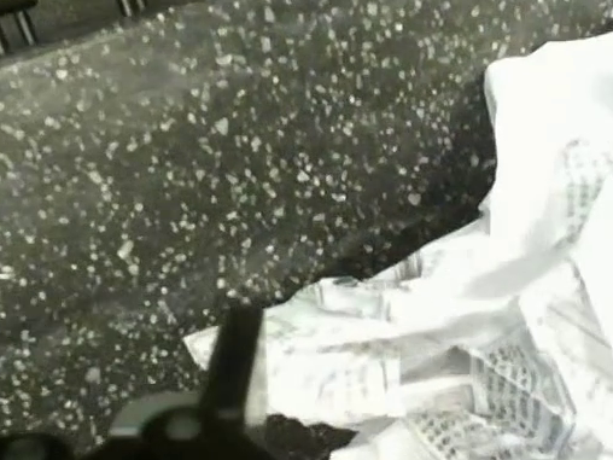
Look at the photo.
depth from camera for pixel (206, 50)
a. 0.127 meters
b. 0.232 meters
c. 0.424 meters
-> b
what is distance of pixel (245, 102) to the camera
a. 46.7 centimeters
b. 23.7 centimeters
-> b
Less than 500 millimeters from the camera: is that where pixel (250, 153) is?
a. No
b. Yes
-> b
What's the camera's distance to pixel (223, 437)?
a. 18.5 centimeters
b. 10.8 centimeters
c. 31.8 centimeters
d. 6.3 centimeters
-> b
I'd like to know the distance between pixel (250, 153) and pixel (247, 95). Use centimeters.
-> 1.6 centimeters
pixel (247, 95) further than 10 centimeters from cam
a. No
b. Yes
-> b
